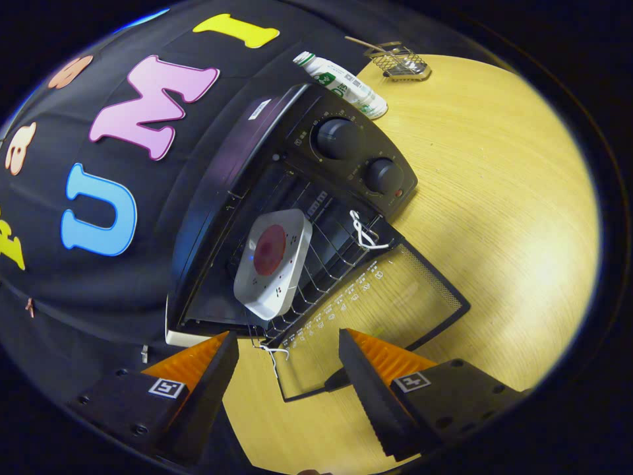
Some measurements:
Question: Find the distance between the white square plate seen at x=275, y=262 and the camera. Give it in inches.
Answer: Around 10.1 inches

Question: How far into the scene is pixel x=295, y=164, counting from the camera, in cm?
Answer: Around 15.0 centimetres

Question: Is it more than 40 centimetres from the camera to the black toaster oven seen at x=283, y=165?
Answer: No

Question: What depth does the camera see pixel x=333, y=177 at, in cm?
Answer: Around 17.2 centimetres

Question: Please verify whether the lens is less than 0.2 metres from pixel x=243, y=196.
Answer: Yes

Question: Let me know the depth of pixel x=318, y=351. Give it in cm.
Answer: Around 26.1 centimetres

